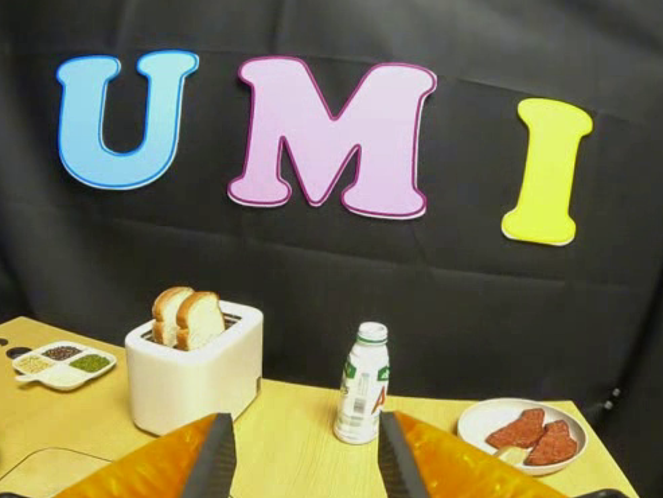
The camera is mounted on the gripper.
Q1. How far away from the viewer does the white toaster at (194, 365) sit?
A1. 49.1 centimeters

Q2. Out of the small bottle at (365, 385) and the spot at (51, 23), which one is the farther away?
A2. The spot at (51, 23)

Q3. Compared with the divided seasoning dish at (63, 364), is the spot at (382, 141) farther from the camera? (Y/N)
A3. Y

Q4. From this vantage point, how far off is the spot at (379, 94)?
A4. 76.6 centimeters

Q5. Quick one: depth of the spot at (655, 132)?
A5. 74.8 centimeters

